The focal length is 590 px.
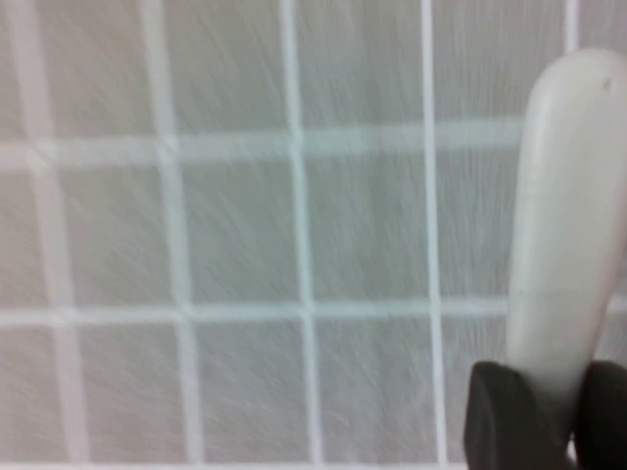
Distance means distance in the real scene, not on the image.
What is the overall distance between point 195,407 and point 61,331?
5.1cm

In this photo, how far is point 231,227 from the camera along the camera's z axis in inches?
7.53

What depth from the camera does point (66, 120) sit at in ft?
0.637

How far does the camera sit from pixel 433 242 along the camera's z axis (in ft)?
0.602

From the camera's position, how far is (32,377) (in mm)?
202

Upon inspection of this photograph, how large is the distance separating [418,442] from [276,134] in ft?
0.347

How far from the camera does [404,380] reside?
0.183m

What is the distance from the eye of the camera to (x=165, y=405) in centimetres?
19.5

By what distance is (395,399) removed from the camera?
0.184 metres

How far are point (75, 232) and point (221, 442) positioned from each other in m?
0.082

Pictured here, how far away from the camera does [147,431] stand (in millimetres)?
198

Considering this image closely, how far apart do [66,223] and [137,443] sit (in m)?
0.076

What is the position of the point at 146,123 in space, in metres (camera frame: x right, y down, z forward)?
(-0.053, -0.040, 0.191)

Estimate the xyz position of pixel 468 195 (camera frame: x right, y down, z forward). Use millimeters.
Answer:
(48, -16, 183)

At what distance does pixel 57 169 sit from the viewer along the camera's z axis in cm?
19.6

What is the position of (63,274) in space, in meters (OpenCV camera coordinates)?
(-0.081, 0.009, 0.195)

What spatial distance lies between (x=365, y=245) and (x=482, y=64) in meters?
0.065

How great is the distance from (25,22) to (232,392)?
13.6 cm
